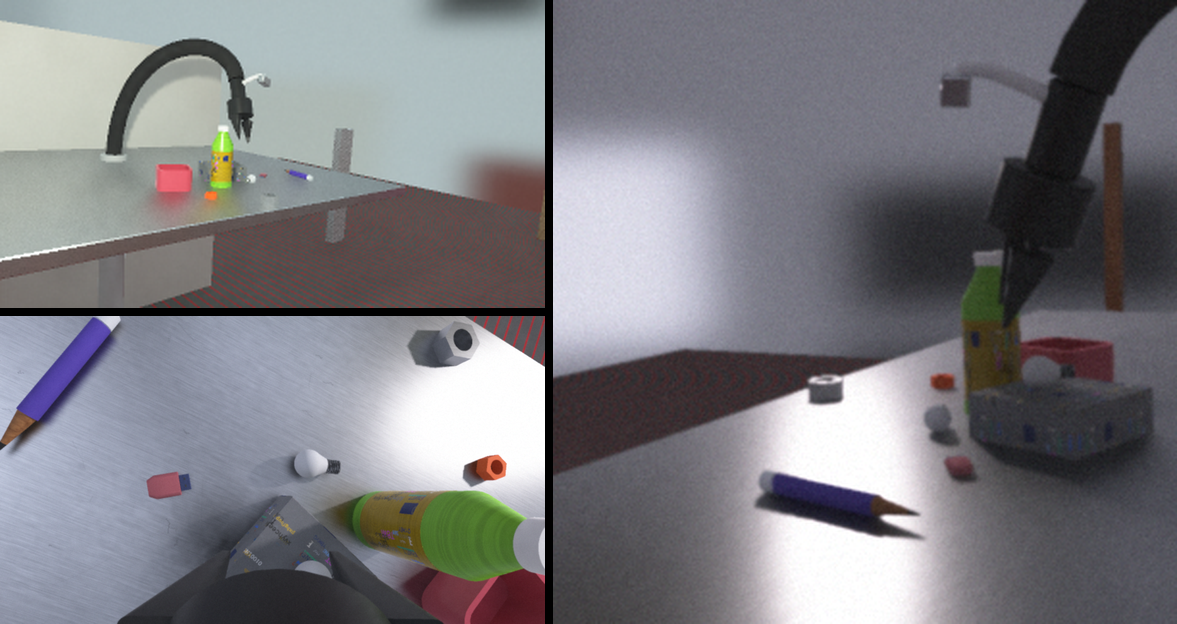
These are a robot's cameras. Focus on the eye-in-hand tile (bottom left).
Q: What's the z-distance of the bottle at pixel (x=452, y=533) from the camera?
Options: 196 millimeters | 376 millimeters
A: 196 millimeters
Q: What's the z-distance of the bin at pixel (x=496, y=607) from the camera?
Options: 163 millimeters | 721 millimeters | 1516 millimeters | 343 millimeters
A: 343 millimeters
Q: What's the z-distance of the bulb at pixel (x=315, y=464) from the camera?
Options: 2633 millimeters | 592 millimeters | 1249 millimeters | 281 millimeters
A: 281 millimeters
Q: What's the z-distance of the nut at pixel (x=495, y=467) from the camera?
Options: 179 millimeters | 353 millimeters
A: 353 millimeters
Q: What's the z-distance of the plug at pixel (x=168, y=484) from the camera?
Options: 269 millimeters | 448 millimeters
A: 269 millimeters
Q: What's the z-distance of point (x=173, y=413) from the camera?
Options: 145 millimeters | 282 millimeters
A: 282 millimeters
